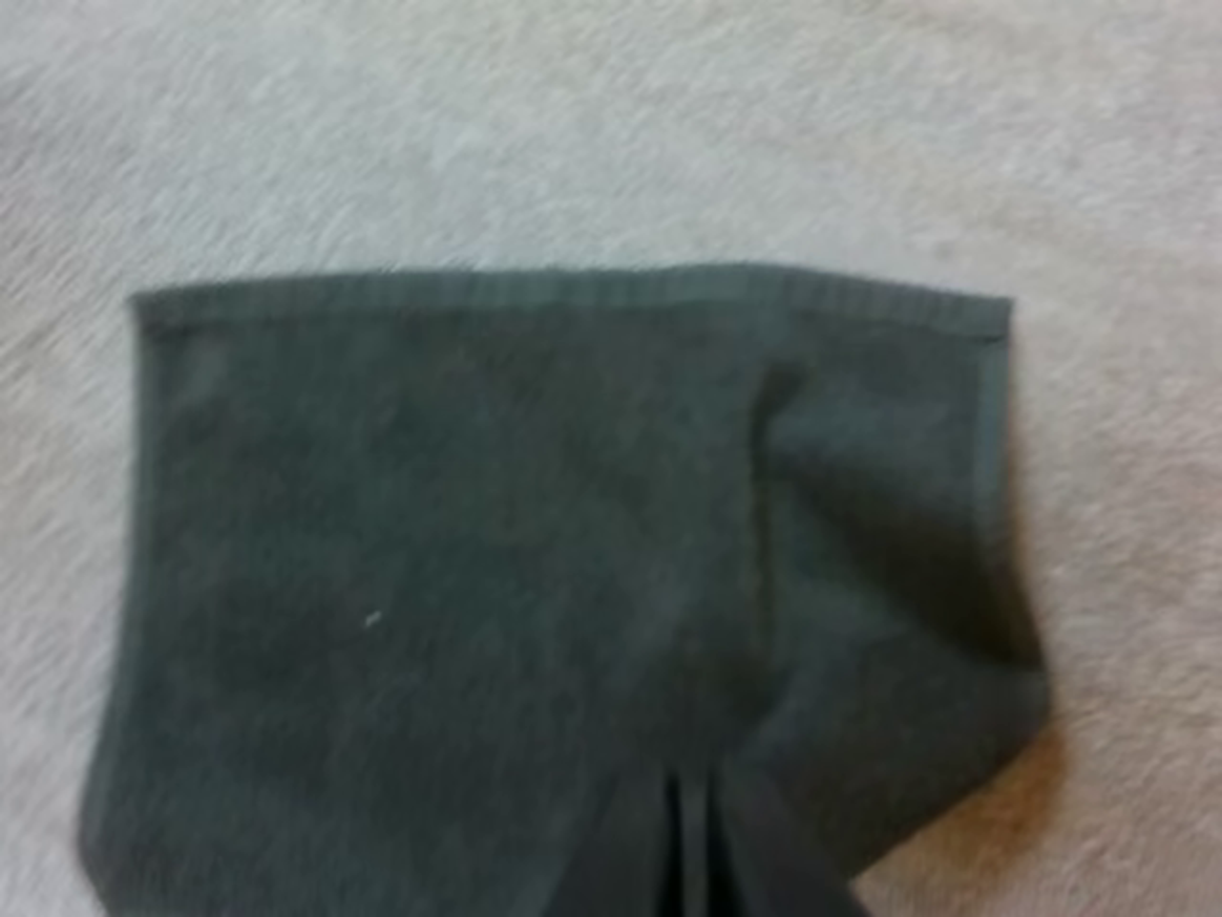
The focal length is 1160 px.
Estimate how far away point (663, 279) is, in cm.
31.0
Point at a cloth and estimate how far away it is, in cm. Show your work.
Pixel: (480, 575)
Opposite edges: (126, 591), (1024, 591)
Apparent span = 1024 - 126 = 898 px
Real span ≈ 23.6 cm
Distance = focal length * real span / apparent span = 1160 * 23.6 / 898 = 30.5 cm
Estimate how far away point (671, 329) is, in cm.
31.2
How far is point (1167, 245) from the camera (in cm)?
30.2
